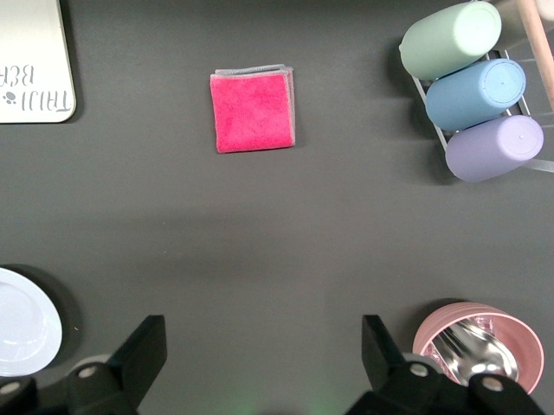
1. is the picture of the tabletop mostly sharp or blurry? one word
sharp
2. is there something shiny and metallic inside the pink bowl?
yes, there is
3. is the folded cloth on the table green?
no, it's pink and grey
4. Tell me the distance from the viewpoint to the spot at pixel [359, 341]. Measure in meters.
0.609 m
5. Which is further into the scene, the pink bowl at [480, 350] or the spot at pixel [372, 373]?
the pink bowl at [480, 350]
